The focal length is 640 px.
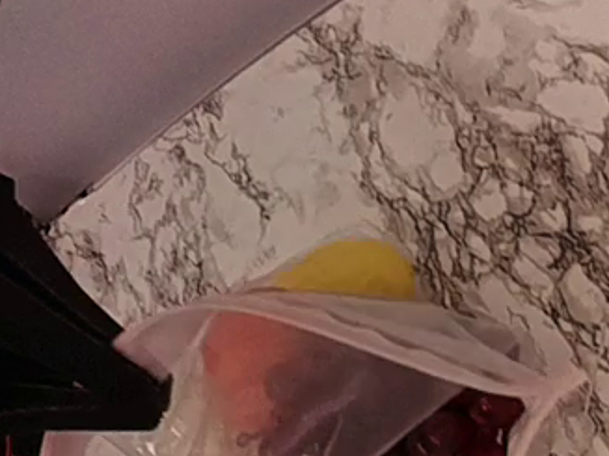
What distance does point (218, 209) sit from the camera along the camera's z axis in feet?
1.731

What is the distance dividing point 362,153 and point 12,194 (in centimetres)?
34.0

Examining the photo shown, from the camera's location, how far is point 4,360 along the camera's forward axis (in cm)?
16.3

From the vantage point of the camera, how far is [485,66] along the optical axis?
0.467m

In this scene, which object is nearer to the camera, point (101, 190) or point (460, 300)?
point (460, 300)

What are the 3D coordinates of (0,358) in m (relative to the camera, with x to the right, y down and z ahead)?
(-0.085, 0.034, 0.163)

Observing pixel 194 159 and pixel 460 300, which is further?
pixel 194 159

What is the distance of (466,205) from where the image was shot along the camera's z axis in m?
0.413

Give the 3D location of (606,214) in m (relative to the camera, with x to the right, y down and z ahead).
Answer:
(0.182, -0.010, 0.360)

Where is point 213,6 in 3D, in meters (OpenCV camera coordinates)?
(-0.098, -0.228, 0.636)

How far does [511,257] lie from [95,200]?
0.421 meters

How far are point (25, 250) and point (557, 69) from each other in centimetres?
39.4

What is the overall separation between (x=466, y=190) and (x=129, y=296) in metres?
0.292

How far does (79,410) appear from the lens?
0.155 meters

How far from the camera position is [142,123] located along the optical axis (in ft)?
2.290

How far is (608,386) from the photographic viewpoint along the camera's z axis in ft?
1.019

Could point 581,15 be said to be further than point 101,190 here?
No

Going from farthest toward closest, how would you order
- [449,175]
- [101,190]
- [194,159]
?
1. [101,190]
2. [194,159]
3. [449,175]

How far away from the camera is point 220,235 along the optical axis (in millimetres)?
511

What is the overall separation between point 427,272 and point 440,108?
0.444 feet

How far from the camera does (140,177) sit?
606mm

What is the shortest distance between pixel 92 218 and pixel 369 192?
0.992 ft

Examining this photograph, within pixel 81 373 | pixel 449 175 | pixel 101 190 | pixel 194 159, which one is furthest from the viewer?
pixel 101 190
